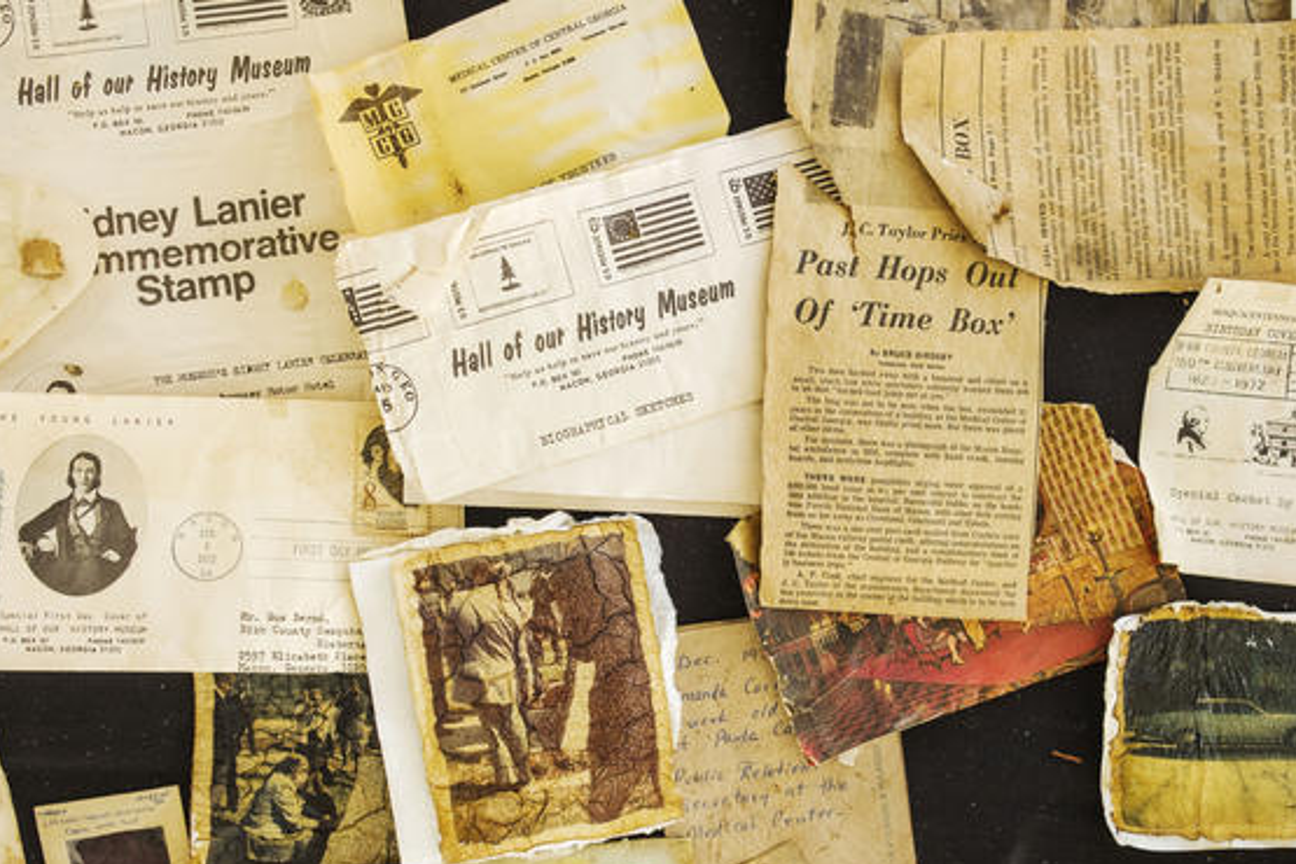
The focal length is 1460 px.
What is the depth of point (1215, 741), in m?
0.513
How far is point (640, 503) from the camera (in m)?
0.511
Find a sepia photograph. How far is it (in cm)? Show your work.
Pixel: (538, 687)
Edge pixels: (519, 535), (559, 839)
Size in the image = √((559 - 519)² + (839 - 535)²) = 307 px
True size ≈ 10.6 cm
Distance = focal length × true size / size in the image = 1460 × 10.6 / 307 = 50.4 cm
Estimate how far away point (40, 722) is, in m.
0.519
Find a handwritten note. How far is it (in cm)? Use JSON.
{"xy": [778, 781], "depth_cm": 52.4}
